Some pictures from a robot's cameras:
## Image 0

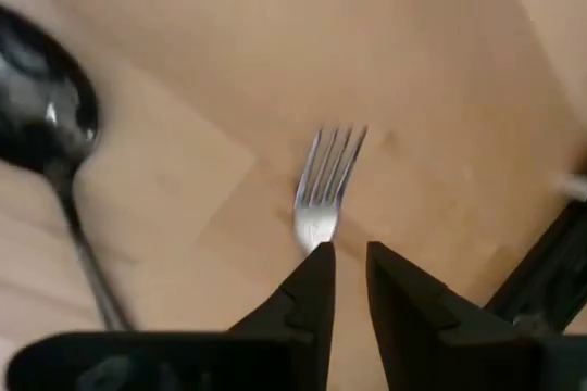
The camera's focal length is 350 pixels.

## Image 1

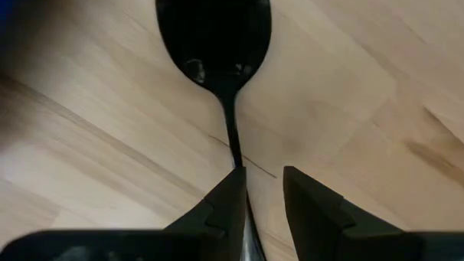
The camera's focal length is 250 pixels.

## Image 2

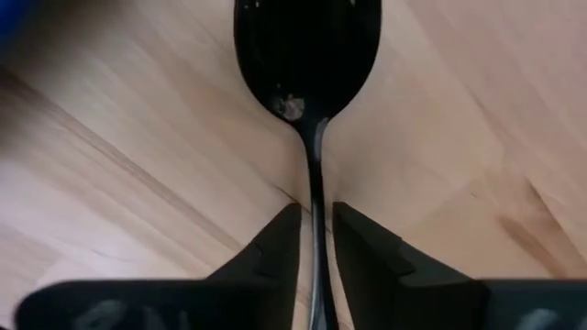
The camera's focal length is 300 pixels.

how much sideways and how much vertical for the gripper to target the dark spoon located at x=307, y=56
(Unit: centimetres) left 0.6 cm; up 5.5 cm
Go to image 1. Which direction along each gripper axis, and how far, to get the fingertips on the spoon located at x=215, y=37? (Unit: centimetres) left 2.1 cm; up 5.6 cm; forward 0.3 cm
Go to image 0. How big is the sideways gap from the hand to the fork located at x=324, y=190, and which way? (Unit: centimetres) left 0.9 cm
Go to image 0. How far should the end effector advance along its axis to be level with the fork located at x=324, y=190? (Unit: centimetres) approximately 7.6 cm
